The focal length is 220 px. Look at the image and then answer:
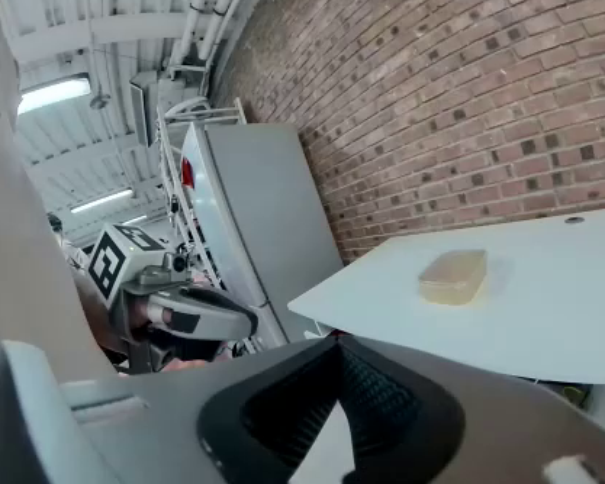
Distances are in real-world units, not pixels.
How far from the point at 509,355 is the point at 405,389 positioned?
10.99 inches

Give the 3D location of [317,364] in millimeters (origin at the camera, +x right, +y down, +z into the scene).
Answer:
(5, 53, 89)

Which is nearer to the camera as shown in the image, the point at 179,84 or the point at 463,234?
the point at 463,234

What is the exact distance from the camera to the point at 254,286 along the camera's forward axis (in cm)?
94.6

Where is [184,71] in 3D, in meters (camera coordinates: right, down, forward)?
(-1.183, -1.573, 1.686)

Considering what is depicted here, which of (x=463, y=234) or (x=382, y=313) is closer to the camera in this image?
(x=382, y=313)

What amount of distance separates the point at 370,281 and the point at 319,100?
3.124 feet

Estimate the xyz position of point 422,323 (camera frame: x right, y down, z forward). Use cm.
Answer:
(21.0, 15.1, 34.1)

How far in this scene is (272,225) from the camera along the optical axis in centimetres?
102.2

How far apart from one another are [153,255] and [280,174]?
916 mm

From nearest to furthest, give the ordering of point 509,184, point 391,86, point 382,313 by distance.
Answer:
1. point 382,313
2. point 509,184
3. point 391,86

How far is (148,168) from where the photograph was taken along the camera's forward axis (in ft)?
12.730

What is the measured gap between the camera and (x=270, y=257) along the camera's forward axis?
0.999 metres

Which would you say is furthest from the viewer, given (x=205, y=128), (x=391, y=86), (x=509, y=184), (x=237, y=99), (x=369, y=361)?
(x=237, y=99)

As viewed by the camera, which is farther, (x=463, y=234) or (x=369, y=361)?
(x=463, y=234)

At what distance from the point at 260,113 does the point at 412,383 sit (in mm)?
1778

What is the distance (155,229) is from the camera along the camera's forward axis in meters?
4.306

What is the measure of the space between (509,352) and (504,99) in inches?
28.15

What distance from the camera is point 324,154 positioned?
3.721 feet

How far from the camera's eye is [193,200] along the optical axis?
1.171 metres

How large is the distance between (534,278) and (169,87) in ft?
9.003

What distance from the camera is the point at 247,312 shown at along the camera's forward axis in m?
0.218

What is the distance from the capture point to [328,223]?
1216 mm
